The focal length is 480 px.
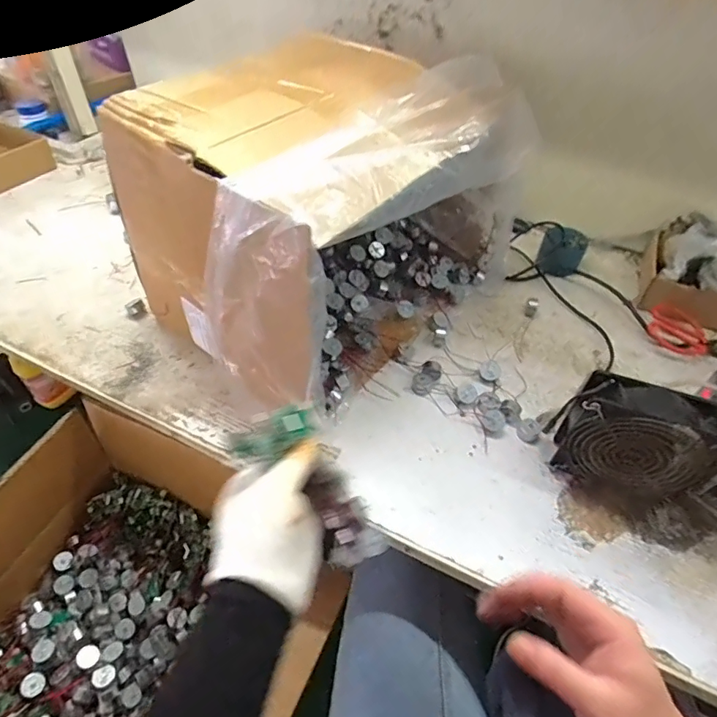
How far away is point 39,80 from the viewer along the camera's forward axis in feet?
2.994

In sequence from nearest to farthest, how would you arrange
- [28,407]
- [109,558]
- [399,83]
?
[399,83], [109,558], [28,407]

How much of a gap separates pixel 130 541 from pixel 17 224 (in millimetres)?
511

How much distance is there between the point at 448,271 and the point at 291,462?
0.447 meters

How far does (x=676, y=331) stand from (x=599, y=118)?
1.481ft

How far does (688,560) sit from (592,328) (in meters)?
0.307

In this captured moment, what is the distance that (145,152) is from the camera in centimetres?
42.8

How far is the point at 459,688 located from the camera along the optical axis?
1.479 ft

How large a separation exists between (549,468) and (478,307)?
0.254 meters

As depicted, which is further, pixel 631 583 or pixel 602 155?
pixel 602 155

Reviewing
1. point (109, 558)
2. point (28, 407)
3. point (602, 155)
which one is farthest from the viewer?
point (28, 407)

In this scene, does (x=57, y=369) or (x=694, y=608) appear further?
(x=57, y=369)

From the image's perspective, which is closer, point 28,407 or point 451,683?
point 451,683

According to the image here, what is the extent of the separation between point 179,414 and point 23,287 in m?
0.325

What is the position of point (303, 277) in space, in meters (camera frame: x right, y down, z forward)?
(-0.042, -0.061, 0.366)

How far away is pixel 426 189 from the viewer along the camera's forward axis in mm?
440

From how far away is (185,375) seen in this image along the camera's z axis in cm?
57.5

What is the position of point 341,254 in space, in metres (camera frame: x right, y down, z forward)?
(-0.024, -0.139, 0.653)

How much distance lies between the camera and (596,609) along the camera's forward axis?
0.313 m

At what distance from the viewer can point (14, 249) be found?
70.1 cm

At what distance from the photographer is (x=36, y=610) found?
0.585 meters

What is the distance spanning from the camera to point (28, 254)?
698mm

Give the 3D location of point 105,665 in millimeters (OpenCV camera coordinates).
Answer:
(-301, 365, 552)
